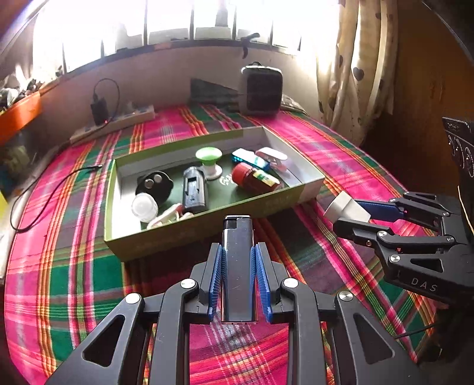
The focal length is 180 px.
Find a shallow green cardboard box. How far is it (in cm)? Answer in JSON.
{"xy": [207, 228], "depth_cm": 16.2}
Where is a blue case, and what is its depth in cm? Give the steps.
Pixel: (250, 158)
Edge pixels: (232, 153), (269, 164)
Apparent span = √((269 - 232)² + (164 - 153)²) = 39 px
Real span ≈ 5.5 cm
Depth = focal length × real span / apparent span = 180 × 5.5 / 39 = 25.4 cm
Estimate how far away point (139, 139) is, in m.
0.317
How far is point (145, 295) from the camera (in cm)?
12.8
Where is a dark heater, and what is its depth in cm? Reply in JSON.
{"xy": [260, 88], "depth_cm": 38.2}
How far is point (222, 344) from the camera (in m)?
0.106
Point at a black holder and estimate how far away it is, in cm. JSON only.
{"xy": [193, 189], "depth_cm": 19.1}
